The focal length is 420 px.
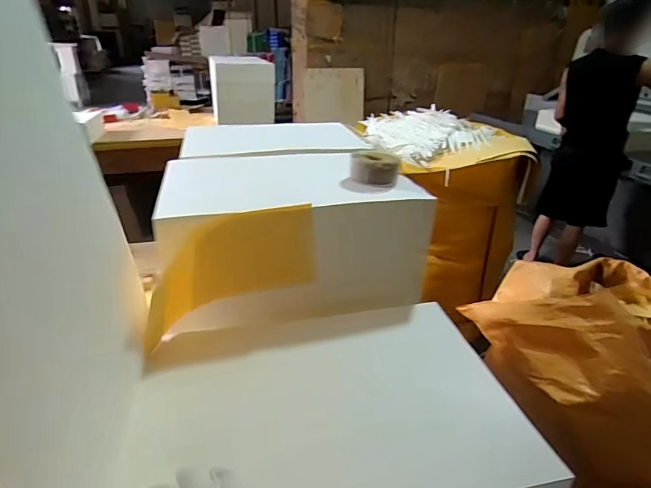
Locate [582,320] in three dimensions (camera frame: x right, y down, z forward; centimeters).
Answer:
(65.3, 19.4, 106.6)

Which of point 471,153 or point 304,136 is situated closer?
point 304,136

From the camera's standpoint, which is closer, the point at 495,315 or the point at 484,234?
the point at 495,315

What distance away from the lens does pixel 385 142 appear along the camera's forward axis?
6.838 ft

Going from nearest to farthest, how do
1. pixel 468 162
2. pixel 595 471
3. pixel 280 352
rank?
1. pixel 280 352
2. pixel 595 471
3. pixel 468 162

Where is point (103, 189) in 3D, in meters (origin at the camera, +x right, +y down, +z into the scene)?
(-0.224, -0.055, 0.422)

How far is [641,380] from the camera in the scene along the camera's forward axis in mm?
938

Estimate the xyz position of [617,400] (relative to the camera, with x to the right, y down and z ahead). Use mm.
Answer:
(684, 366, 982)

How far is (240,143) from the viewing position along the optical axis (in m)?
0.924

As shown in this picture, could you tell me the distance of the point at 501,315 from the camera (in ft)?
4.207

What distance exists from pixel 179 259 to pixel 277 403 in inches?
8.81

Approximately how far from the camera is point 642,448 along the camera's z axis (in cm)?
100.9

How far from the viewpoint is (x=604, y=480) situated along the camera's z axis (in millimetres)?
1099

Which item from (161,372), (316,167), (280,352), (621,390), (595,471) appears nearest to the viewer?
(161,372)

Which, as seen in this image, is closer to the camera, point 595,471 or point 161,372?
point 161,372

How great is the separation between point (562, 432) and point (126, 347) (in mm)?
1170

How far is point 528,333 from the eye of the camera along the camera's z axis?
1183mm

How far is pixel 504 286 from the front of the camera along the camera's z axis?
5.167 ft

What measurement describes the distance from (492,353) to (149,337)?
114.6 cm

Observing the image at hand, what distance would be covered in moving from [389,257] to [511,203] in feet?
4.845

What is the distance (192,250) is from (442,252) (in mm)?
1545

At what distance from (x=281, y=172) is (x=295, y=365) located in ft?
0.977

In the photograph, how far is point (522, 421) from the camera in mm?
406
